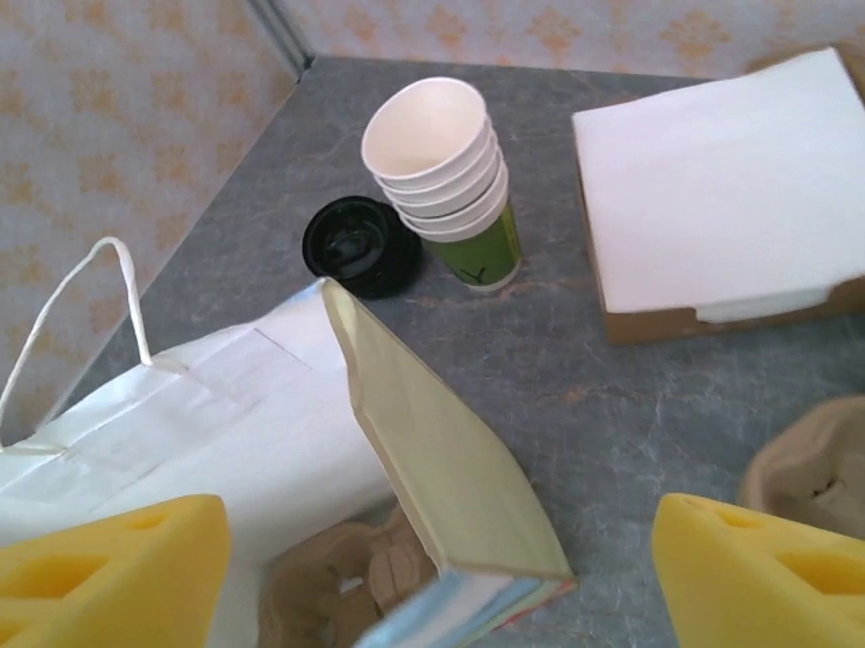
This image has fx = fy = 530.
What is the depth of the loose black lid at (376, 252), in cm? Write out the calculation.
Real size ≈ 11.0 cm
Edges: (310, 220), (415, 271)
Size in pixels = √((415 - 310)² + (271 - 220)²) = 117 px
Distance from the camera = focal length · real size / size in pixels = 530 · 11.0 / 117 = 49.8 cm
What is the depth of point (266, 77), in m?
0.80
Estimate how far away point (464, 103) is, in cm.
35.2
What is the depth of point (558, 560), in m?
0.31
